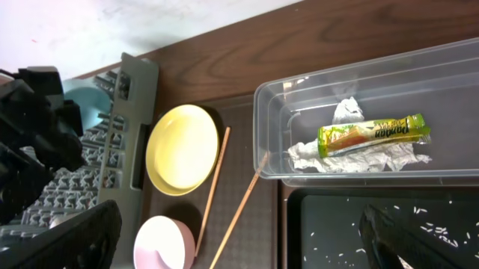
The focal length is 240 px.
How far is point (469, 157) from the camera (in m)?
0.292
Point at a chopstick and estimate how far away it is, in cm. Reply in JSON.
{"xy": [228, 128], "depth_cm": 47.1}
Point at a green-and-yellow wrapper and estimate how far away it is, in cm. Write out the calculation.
Position in the image: (341, 137)
Opposite edges: (371, 120), (374, 144)
Apparent size = √((374 - 371)² + (144 - 120)²) = 24 px
Physical size ≈ 3.2 cm
Distance from the camera = focal length · physical size / apparent size = 240 · 3.2 / 24 = 32.0 cm
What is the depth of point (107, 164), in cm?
47.9
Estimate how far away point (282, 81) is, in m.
0.336
